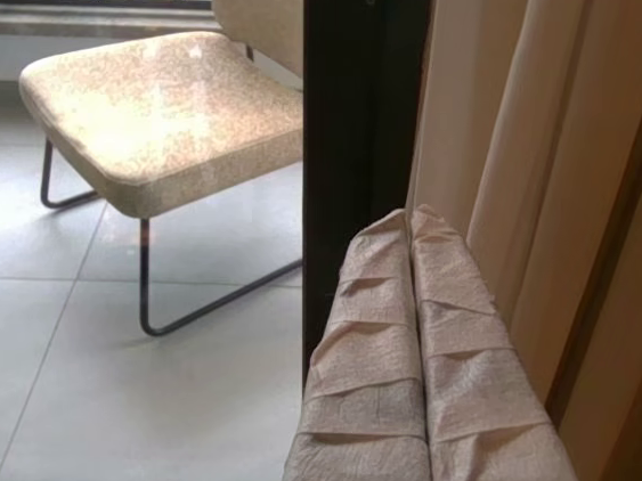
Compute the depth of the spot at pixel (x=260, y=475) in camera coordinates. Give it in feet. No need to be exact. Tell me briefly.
4ft or so.
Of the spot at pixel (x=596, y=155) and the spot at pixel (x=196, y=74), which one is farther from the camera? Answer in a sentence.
The spot at pixel (x=196, y=74) is the more distant one.
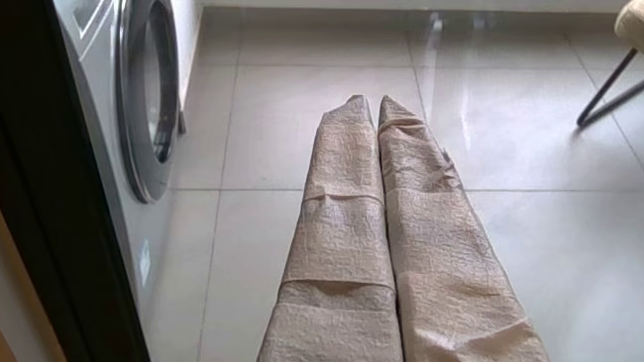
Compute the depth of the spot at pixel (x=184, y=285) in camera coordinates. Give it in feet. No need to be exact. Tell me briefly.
5ft or so.
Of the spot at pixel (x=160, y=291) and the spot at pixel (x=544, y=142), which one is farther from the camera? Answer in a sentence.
The spot at pixel (x=544, y=142) is the more distant one.
